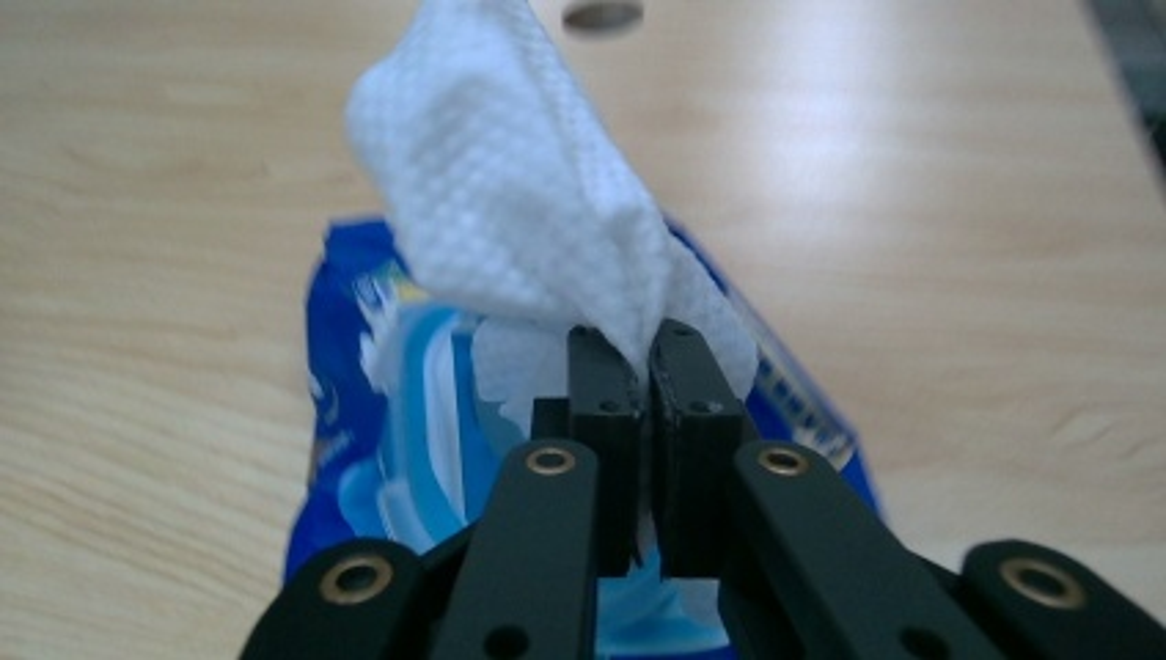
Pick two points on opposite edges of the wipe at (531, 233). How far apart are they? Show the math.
Actual span ≈ 3.7 cm
Endpoints: (438, 297), (627, 169)
Span in pixels = √((627 − 438)² + (297 − 169)²) = 228 px
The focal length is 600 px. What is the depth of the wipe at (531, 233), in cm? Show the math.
Depth = focal length × actual span / span in pixels = 600 × 3.7 / 228 = 9.7 cm
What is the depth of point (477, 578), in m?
0.053
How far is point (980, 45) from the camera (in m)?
0.272
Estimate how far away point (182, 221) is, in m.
0.266
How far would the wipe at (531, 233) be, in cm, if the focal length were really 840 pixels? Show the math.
Depth = focal length × actual span / span in pixels = 840 × 3.7 / 228 = 13.6 cm
